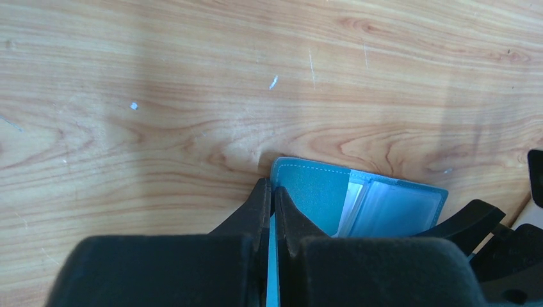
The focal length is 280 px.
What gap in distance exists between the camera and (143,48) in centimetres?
11.0

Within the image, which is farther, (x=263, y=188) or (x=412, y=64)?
(x=412, y=64)

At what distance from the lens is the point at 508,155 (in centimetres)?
24.8

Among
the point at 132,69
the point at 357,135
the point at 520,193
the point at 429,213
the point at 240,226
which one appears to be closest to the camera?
the point at 240,226

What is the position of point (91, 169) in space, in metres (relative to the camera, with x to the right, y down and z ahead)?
(-0.078, 0.006, 0.115)

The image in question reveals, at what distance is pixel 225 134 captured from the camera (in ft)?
0.44

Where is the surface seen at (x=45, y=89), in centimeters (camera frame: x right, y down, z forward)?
(-8.6, -2.5, 10.1)

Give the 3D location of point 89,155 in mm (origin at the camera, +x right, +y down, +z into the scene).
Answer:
(-77, 0, 114)

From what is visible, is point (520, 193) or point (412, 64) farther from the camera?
point (520, 193)

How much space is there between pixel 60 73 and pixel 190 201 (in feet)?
0.24

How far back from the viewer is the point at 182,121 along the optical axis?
0.12m

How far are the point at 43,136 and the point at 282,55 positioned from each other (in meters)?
0.11

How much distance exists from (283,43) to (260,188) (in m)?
0.07

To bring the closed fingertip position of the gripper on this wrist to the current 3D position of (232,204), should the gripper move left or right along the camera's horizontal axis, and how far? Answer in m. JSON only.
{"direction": "left", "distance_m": 0.023}

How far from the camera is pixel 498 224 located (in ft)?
0.61

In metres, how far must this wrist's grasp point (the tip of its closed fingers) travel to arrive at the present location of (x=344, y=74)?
0.07

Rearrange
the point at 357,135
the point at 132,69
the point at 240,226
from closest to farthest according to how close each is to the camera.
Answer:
the point at 240,226, the point at 132,69, the point at 357,135

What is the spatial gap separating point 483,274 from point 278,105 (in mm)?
165

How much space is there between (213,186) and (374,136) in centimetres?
10.4

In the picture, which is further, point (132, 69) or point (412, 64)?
point (412, 64)

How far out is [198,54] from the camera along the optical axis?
0.12 m

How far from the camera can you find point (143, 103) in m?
0.12

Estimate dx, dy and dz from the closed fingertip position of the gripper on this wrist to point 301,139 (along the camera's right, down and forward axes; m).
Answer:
(0.015, -0.028, 0.004)

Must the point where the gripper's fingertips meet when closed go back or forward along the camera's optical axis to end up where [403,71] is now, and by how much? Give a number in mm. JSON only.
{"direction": "forward", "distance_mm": 19}

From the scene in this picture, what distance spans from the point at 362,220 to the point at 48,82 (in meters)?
0.18

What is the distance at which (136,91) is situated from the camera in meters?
0.11

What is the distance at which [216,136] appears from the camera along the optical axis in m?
0.13
